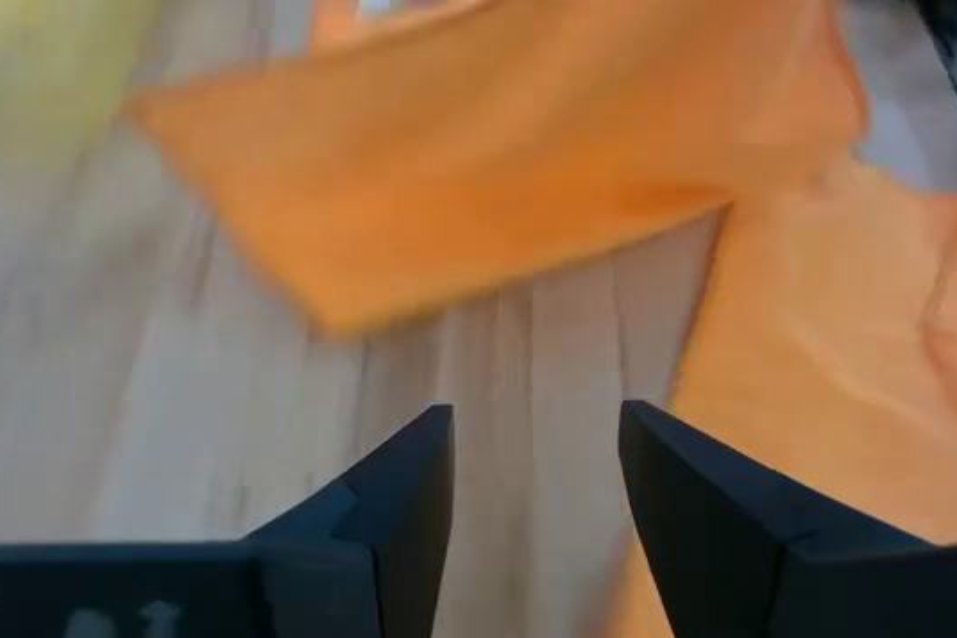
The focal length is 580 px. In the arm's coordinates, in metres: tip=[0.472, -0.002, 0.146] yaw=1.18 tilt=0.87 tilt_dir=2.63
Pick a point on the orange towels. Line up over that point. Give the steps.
Orange towels: at (494, 161)
Where the gripper would land: (460, 549)
Error right in the picture ≈ 0.014 m
Error up in the picture ≈ 0.193 m
Picture right, in the arm's axes = (cos(yaw), sin(yaw)) = (cos(1.18), sin(1.18)) = (0.381, 0.925)
Picture up, in the arm's axes = (-sin(yaw), cos(yaw)) = (-0.925, 0.381)
Move = error right * picture right + error up * picture up = 0.014 * (0.381, 0.925) + 0.193 * (-0.925, 0.381) = (-0.173, 0.086) m
Goal = tip + move = (0.472, -0.002) + (-0.173, 0.086) = (0.299, 0.084) m
Distance to move = sqrt((-0.173)^2 + 0.086^2) = 0.193 m
Lined up already (within 0.02 m)? 0.193 >= 0.02, so no
